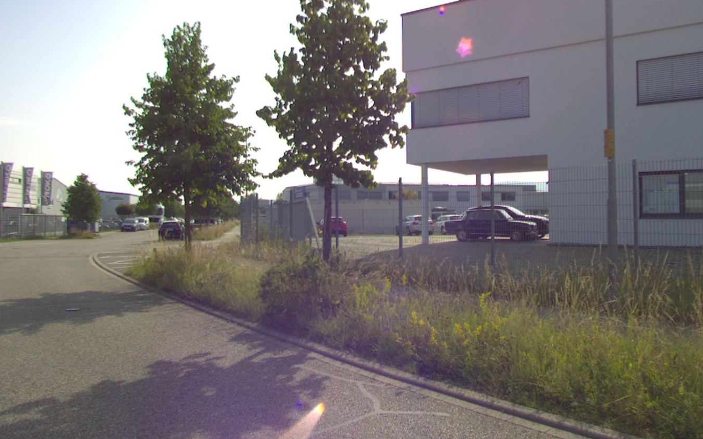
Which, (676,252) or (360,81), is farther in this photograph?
(676,252)

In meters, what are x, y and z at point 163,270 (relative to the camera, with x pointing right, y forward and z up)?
(-3.98, 11.22, -1.03)

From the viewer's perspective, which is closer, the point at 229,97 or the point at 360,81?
the point at 360,81

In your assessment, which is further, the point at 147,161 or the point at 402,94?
the point at 147,161

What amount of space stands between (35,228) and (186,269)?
43667 millimetres

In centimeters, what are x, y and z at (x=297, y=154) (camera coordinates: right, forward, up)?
(-79, 770, 94)

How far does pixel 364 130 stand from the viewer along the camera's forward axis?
7.51m

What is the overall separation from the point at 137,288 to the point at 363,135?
662 cm

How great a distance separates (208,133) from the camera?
1131cm

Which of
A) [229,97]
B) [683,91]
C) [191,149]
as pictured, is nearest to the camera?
[191,149]

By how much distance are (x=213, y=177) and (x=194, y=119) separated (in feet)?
4.66

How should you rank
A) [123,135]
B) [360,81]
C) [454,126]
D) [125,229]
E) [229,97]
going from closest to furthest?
1. [360,81]
2. [123,135]
3. [229,97]
4. [454,126]
5. [125,229]

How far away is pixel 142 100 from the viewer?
1226 cm

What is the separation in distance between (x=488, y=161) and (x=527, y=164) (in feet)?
8.07

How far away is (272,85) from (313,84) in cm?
143

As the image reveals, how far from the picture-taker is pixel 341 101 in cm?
707

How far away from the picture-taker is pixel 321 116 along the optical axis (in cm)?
687

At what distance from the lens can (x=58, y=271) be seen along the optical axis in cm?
1550

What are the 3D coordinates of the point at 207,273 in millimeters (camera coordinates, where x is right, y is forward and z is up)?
(-2979, 10938, -1076)

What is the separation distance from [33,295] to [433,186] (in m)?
8.07

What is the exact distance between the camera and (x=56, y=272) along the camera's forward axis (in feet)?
49.8

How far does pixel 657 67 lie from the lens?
17.6 metres

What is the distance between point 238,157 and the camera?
1178 centimetres
